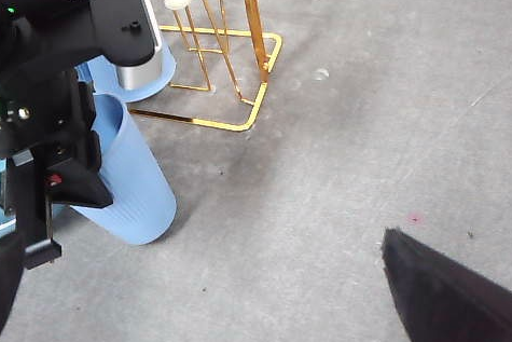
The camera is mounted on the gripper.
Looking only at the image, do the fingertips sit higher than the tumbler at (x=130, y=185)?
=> No
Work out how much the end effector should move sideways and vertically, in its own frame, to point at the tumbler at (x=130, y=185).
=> Left by 1.8 inches, down by 3.2 inches
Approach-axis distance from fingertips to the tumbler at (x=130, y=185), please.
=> Around 7.4 inches
